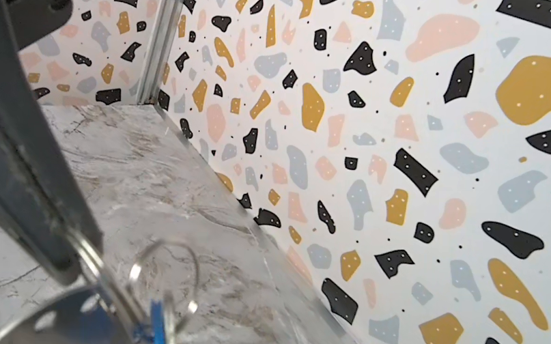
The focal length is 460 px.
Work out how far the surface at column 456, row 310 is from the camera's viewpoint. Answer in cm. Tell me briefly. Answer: Approximately 56.0 centimeters.
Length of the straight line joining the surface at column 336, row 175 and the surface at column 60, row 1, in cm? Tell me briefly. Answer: About 53.7 centimeters apart.
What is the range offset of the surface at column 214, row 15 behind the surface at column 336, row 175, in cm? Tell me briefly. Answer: 13.8 centimeters farther.
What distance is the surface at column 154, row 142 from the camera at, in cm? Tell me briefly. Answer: It's 77.9 centimeters away.
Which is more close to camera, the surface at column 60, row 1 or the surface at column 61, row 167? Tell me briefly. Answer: The surface at column 61, row 167, by the look of it.
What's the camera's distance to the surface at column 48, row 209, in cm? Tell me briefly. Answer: Looks like 7.5 centimeters.
